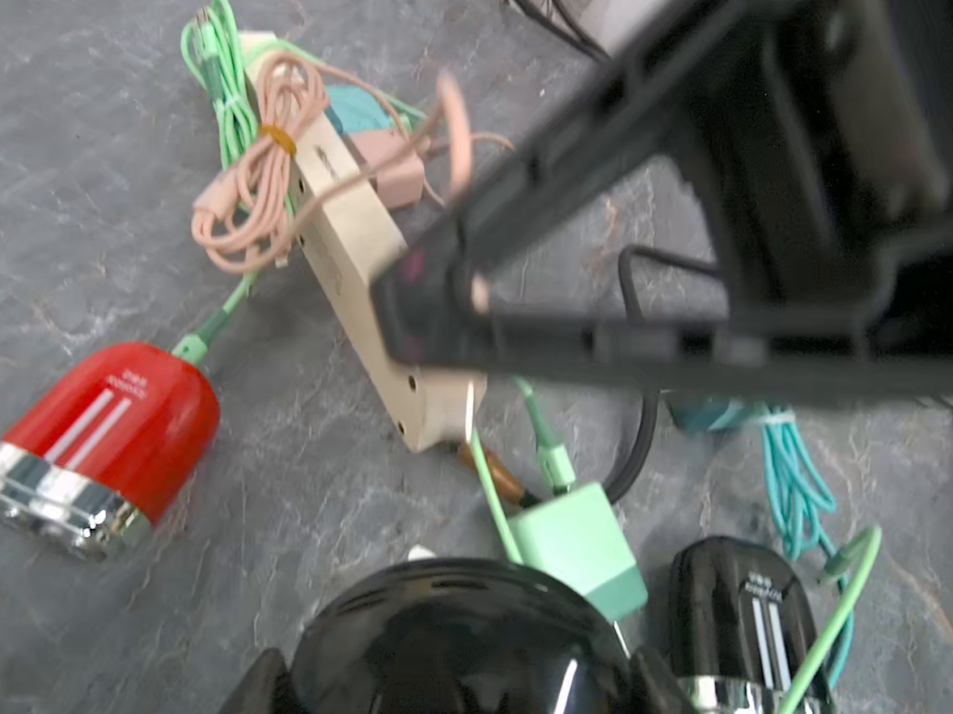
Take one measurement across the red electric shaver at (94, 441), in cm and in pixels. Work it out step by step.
Real size ≈ 5.5 cm
Edge pixels: (49, 392), (163, 514)
Size in the image = sqrt((163 - 49)^2 + (514 - 392)^2) = 167 px
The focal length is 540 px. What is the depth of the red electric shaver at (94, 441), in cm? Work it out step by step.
Distance = focal length * real size / size in the image = 540 * 5.5 / 167 = 17.8 cm
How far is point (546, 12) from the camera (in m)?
0.527
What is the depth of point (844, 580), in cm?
24.5
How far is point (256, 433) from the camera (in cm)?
22.6
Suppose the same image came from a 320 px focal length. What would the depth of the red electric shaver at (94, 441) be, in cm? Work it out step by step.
Distance = focal length * real size / size in the image = 320 * 5.5 / 167 = 10.5 cm
